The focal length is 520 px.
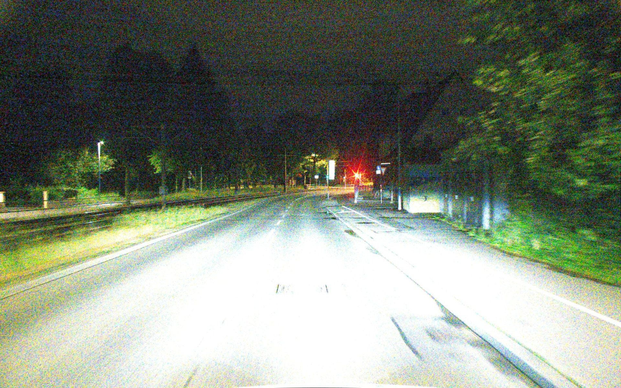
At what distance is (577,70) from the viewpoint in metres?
11.0

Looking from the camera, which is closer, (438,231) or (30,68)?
(438,231)

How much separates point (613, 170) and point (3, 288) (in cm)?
960

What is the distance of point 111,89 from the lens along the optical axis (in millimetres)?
44350

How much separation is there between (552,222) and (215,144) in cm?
6002

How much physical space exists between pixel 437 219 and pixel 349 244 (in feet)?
29.9

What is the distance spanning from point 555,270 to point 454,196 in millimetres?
16678

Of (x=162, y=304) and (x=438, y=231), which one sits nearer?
(x=162, y=304)

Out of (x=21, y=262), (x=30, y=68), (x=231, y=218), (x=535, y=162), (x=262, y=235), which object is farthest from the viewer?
(x=30, y=68)

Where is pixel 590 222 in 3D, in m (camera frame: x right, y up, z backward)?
(5.30, -0.59, -10.09)

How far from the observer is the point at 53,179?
54.2 m

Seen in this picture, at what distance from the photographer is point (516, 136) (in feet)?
38.6

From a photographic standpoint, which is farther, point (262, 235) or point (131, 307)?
point (262, 235)

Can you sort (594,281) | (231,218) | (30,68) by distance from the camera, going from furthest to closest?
(30,68)
(231,218)
(594,281)

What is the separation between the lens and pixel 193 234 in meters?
16.2

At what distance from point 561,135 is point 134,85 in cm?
3805

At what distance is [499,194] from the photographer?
657 inches

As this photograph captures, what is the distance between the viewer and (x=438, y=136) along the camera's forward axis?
5416 centimetres

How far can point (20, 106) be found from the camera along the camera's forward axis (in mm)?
54860

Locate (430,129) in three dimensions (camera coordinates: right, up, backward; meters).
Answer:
(11.96, 6.08, -54.27)

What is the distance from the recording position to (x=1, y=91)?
75.8ft

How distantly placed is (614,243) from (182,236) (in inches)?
442

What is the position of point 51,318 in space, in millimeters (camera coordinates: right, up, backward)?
(-3014, -1396, -5966)
